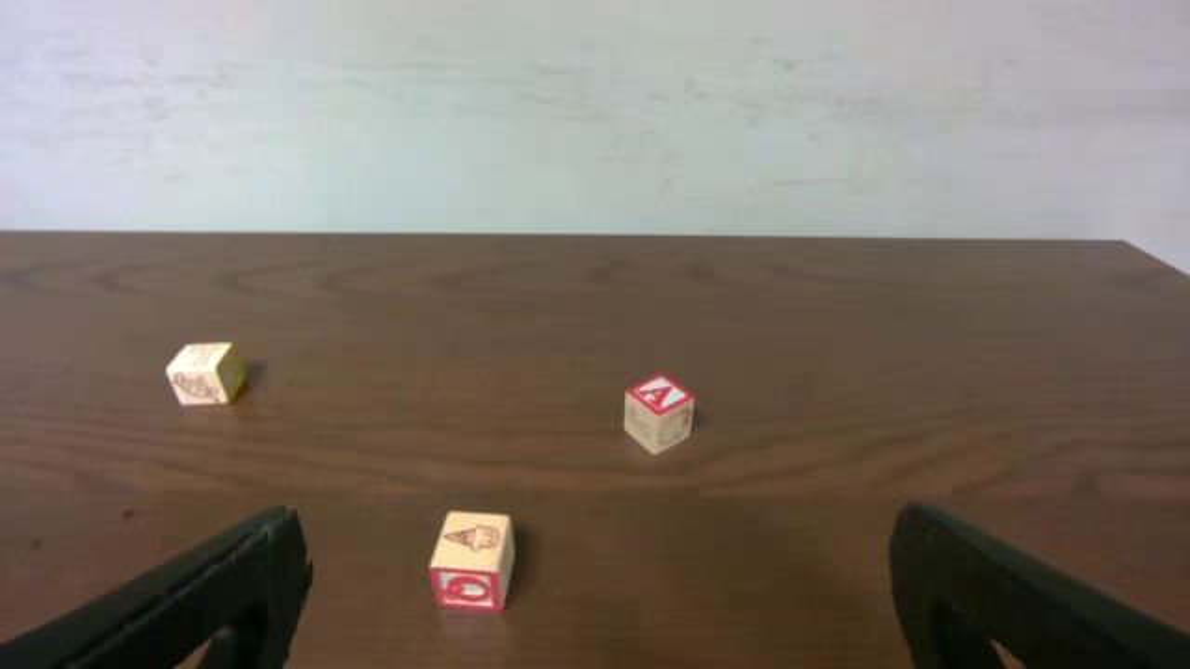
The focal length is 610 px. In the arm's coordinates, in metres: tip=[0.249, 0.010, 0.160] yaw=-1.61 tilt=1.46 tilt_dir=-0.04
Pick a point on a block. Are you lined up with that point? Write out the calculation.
Block: pixel (473, 550)
Going straight down, the gripper lands: below the image
Gap right in the image ≈ -0.053 m
Gap up in the image ≈ 0.111 m
Image right, in the arm's axes = (cos(yaw), sin(yaw)) = (cos(-1.61), sin(-1.61)) = (-0.039, -0.999)
Image up, in the arm's axes = (-sin(yaw), cos(yaw)) = (0.999, -0.039)
Move = gap right × image right + gap up × image up = -0.053 × (-0.039, -0.999) + 0.111 × (0.999, -0.039) = (0.113, 0.049) m
New position = tip + move = (0.249, 0.010) + (0.113, 0.049) = (0.362, 0.059) m
Distance to move = √(0.113² + 0.049²) = 0.123 m
Lined up (within 0.02 m)? 0.123 ≥ 0.02, so no
